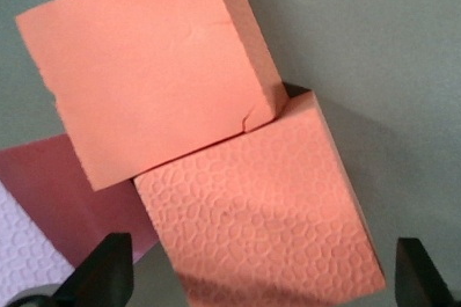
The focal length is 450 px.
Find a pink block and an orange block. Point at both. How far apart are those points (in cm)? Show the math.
Pink block: pixel (41, 172), depth ≈ 15.0 cm
Orange block: pixel (257, 218), depth ≈ 13.3 cm
Difference across the image ≈ 7.5 cm
Depth difference = 15.0 - 13.3 = 1.7 cm
Total distance = √(difference across the image² + depth difference²) = √(7.5² + 1.7²) = 7.7 cm
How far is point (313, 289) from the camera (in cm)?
13.4
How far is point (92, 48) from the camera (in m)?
0.133
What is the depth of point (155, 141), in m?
0.134
